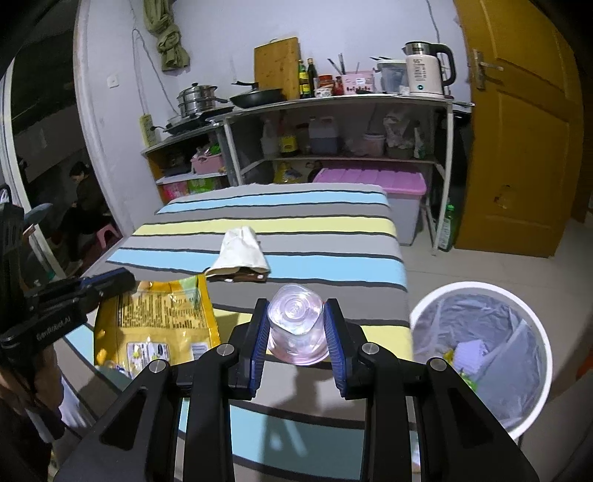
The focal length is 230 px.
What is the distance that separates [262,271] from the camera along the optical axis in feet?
0.952

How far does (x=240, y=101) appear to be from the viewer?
3.217 feet

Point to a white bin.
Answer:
(482, 356)

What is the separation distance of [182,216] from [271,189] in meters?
0.225

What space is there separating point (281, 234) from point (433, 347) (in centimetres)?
33.4

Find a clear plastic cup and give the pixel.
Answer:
[297, 323]

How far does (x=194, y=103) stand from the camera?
1.055 m

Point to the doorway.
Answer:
[82,200]

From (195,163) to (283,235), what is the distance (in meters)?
1.064

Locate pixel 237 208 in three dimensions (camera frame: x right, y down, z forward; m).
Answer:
(-0.125, -0.087, 0.473)

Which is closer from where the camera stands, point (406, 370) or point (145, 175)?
point (406, 370)

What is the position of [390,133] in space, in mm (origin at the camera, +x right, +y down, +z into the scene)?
(471, -574, 953)

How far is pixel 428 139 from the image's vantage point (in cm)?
98.2

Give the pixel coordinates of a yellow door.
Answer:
(519, 130)

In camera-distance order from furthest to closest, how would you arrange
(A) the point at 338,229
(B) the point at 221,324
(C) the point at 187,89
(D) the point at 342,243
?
1. (C) the point at 187,89
2. (A) the point at 338,229
3. (D) the point at 342,243
4. (B) the point at 221,324

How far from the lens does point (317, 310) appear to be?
0.470 ft

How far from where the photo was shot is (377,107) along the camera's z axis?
104.9cm

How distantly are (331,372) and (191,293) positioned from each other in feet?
0.469

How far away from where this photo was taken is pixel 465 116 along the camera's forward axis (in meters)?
0.778

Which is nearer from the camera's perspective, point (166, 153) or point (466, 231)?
point (466, 231)

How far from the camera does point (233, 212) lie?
46.1cm
